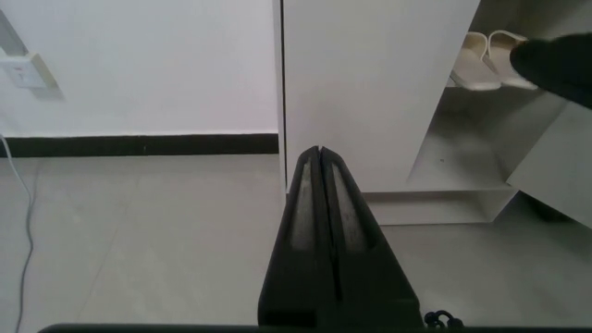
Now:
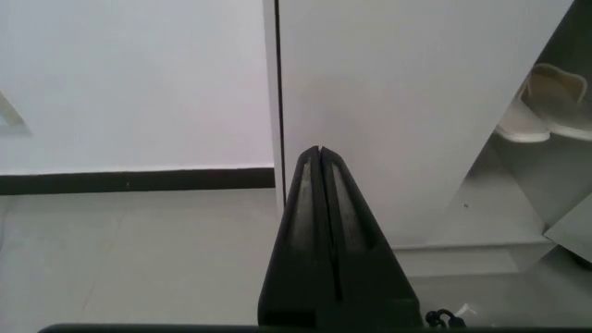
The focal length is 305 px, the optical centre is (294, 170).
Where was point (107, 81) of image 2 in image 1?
[134, 49]
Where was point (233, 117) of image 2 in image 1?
[241, 84]
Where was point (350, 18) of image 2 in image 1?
out of view
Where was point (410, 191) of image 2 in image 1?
[388, 129]
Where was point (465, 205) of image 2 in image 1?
[441, 159]
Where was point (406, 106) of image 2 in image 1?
[381, 49]
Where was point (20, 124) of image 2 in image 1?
[55, 87]
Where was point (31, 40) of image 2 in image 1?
[73, 10]
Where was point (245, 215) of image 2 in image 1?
[250, 174]
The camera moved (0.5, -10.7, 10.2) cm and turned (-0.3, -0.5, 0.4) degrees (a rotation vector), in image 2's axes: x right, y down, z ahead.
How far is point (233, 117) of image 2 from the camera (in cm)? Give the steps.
Match in image 1: (241, 84)
Lens distortion: small
Without the rotation = (241, 84) rotated by (0.3, 0.5, -0.4) degrees = (243, 83)
Disparity in y = 83 - 117 = -34 px
Pixels from centre = 83 - 170 = -87 px
Depth = (focal length · move down - pixels from centre · move ahead) / disparity = (305 · (-10.7) - (-87) · 10.2) / (-34) = (-3263.5 - (-887.4)) / (-34) = -2376.1 / (-34) = 69.9 cm
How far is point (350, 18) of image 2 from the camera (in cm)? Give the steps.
Match in image 1: out of view, so can't triangulate
Depth by eye ≈ 25.6 cm
